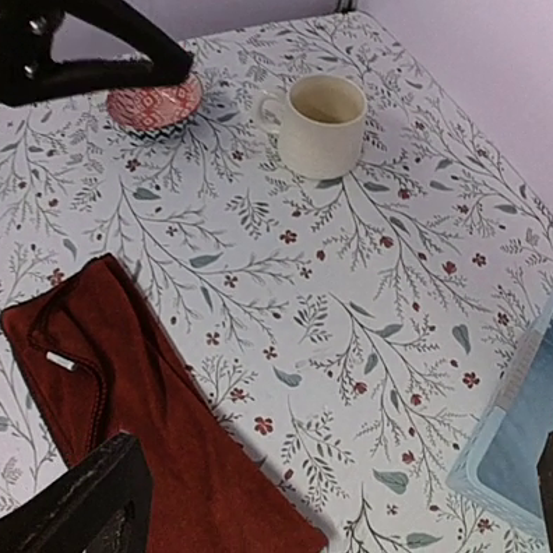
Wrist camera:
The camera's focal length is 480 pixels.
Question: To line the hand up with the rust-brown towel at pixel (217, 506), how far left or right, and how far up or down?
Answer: 9.8 centimeters left; 25.7 centimeters down.

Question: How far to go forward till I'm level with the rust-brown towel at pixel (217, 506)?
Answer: 13.3 centimeters.

